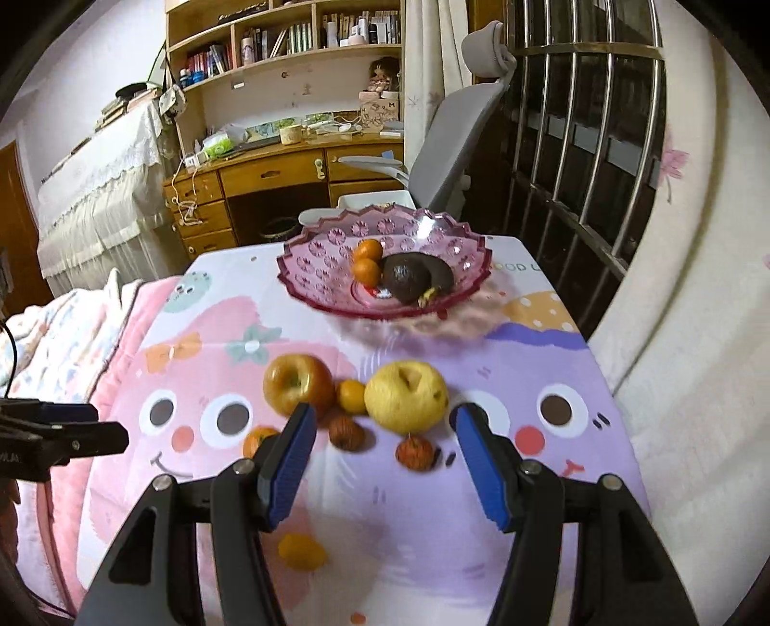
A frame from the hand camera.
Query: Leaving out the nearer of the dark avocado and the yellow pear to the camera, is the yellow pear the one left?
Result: no
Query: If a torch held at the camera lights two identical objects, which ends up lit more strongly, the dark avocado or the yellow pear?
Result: the yellow pear
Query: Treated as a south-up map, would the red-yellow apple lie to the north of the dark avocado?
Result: yes
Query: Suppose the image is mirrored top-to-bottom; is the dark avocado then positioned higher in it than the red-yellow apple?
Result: no
